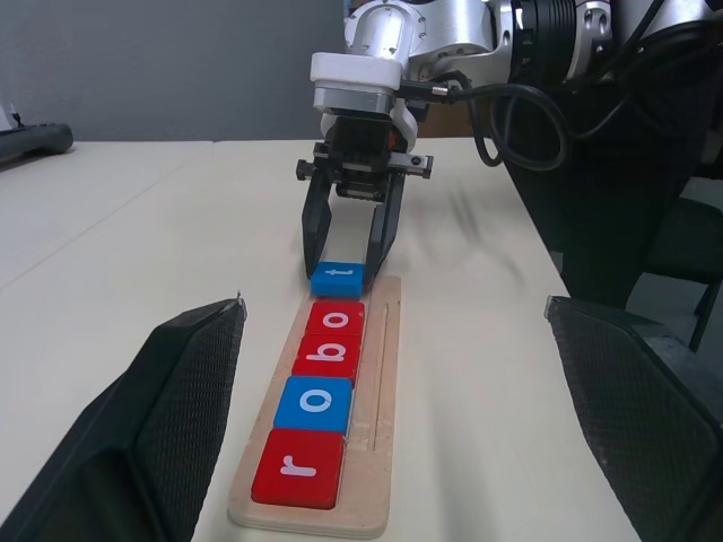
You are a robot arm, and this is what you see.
Prompt: Can I get the width of the red block at pixel (x=299, y=465)? I need it in centimeters. Tell me briefly.
Response: Just about 3.0 centimeters.

